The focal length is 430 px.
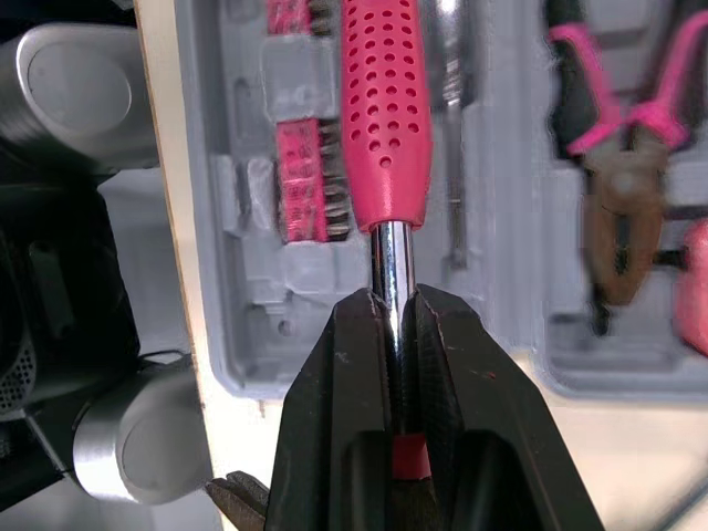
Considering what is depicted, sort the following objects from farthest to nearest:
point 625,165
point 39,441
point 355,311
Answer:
point 39,441
point 625,165
point 355,311

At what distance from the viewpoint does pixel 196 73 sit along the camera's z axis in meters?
0.168

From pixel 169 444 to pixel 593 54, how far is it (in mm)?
310

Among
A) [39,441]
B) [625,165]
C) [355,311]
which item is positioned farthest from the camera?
[39,441]

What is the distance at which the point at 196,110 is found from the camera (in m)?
0.170

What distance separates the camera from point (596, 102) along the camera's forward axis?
14.5 centimetres

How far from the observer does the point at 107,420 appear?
10.69 inches

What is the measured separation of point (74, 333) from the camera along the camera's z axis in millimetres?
259

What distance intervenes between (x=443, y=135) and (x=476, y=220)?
0.110 feet

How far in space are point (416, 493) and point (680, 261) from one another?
5.30 inches

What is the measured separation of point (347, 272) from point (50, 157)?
8.88 inches

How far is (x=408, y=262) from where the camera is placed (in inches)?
3.74

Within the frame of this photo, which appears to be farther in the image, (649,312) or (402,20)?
(649,312)

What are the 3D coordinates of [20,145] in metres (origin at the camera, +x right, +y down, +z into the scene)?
(-0.205, -0.074, 0.263)

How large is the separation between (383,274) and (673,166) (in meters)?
0.120

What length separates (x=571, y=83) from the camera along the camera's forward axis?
0.147 m

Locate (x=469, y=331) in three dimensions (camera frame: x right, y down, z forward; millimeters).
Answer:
(19, 11, 73)

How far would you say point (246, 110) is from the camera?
0.578 feet

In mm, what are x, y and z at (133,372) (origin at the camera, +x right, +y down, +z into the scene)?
(-156, 75, 303)

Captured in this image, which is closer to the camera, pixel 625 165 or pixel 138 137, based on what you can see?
pixel 625 165

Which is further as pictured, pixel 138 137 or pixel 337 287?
pixel 138 137

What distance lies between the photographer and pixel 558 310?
0.156m

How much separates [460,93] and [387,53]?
0.068 meters
